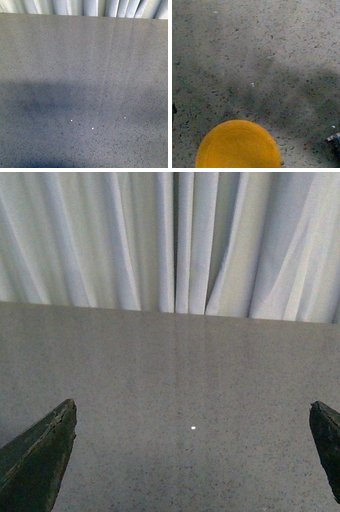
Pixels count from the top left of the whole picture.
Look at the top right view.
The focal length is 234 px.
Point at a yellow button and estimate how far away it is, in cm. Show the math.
Position in the image: (238, 158)
Edges: (196, 158), (281, 158)
Apparent span = 281 − 196 = 85 px
Real span ≈ 3.7 cm
Depth = focal length × real span / apparent span = 234 × 3.7 / 85 = 10.2 cm
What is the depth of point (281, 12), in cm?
25.0
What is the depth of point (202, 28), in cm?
22.9
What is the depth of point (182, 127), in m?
0.179
